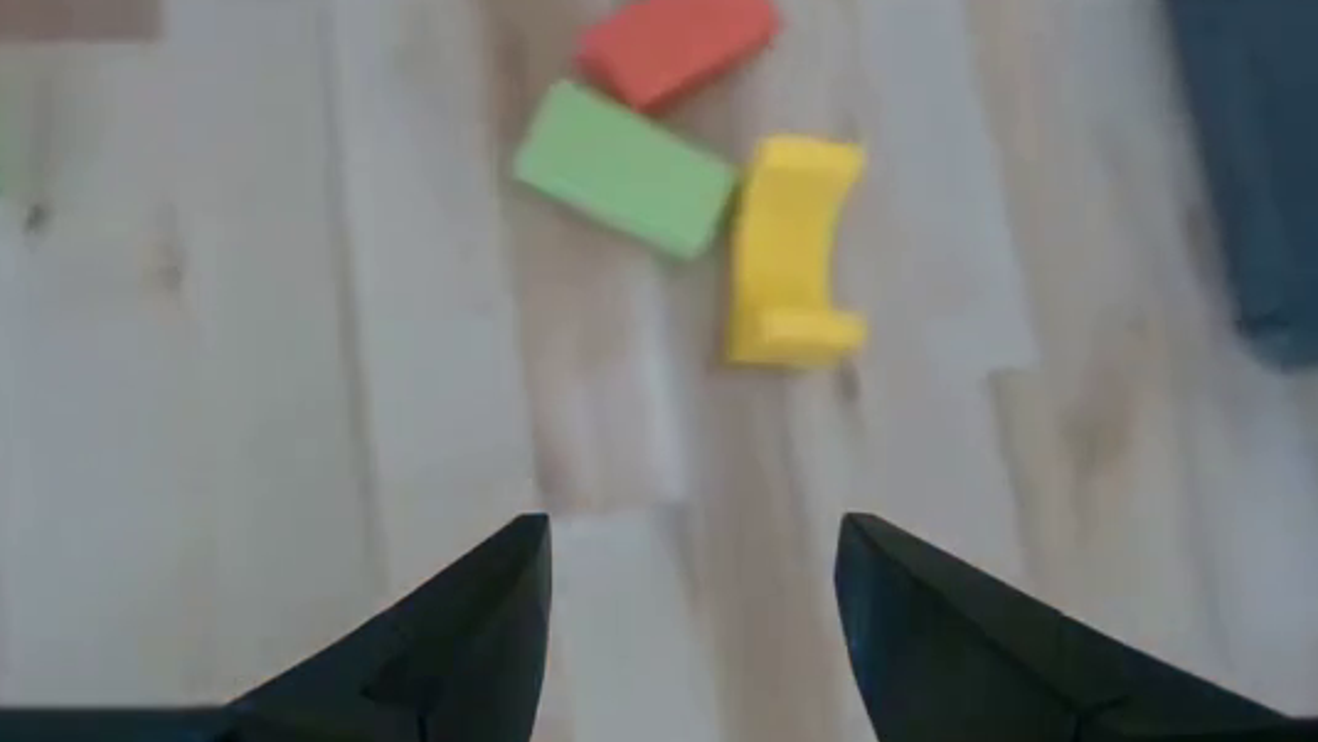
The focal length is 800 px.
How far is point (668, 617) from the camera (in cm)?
22.9
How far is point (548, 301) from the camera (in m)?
0.235
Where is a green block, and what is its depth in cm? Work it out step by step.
Location: (624, 168)
Opposite edges: (533, 122), (720, 222)
Size in pixels = sqrt((720 - 533)^2 + (222 - 122)^2) = 212 px
True size: about 6.1 cm
Depth = focal length * true size / size in pixels = 800 * 6.1 / 212 = 23.0 cm
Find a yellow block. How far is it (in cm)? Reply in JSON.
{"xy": [792, 247], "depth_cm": 23.7}
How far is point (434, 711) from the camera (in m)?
0.061
